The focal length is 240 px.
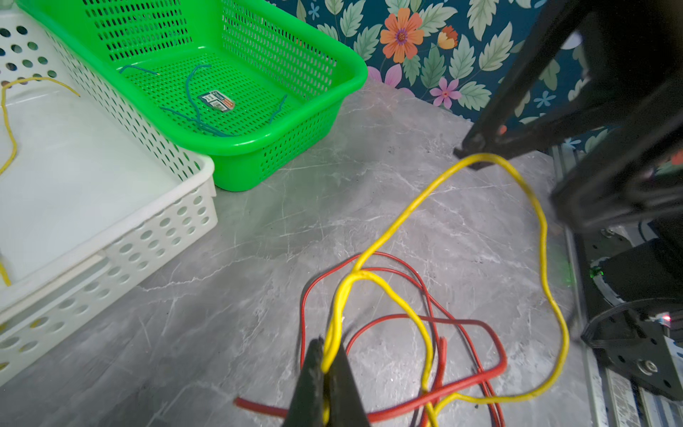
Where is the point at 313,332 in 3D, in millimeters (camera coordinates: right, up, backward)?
(-15, -99, -214)

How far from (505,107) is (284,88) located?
389 millimetres

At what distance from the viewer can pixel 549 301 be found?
0.276 m

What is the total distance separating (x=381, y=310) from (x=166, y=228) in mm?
208

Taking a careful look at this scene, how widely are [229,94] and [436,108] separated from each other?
0.399 metres

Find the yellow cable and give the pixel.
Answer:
[407, 218]

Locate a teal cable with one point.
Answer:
(190, 96)

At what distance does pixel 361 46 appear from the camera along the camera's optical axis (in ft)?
1.811

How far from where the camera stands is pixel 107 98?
268mm

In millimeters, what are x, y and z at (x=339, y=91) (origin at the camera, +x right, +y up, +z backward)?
(11, 132, -274)

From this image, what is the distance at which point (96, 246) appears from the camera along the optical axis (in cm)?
15.0

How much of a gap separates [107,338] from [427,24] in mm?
644

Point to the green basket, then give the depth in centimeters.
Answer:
(276, 134), 22.1 centimeters

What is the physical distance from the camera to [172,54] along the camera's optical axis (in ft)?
1.383

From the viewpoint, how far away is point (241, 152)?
20.2 cm

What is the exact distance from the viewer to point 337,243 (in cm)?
27.2

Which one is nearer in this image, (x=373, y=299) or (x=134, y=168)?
(x=373, y=299)

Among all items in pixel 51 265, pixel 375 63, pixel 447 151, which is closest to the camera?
pixel 51 265

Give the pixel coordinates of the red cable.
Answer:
(454, 321)

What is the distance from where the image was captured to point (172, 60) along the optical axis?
42.0 cm

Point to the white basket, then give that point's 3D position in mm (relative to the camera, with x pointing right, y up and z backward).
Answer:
[147, 212], at (-130, 2, -170)

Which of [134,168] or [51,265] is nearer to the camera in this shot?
[51,265]
